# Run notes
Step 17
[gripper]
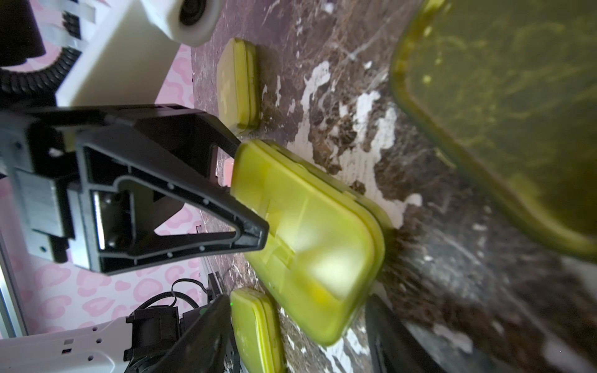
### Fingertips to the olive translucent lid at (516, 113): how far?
Estimated at 9.7 cm.

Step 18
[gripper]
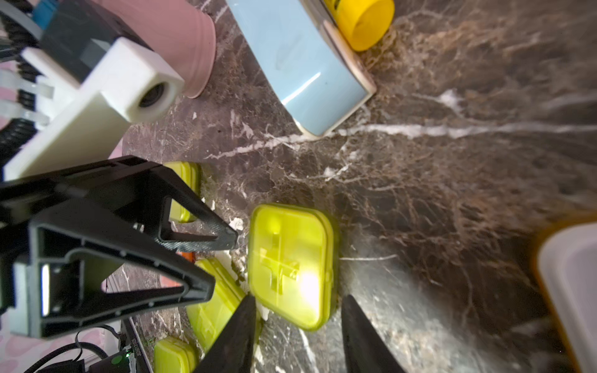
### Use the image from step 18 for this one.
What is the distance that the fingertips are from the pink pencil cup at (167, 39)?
24.2 cm from the fingertips.

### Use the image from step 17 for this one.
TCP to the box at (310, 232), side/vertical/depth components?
To get to the box at (310, 232): 0.6 cm to the right, 2.7 cm up and 1.5 cm forward.

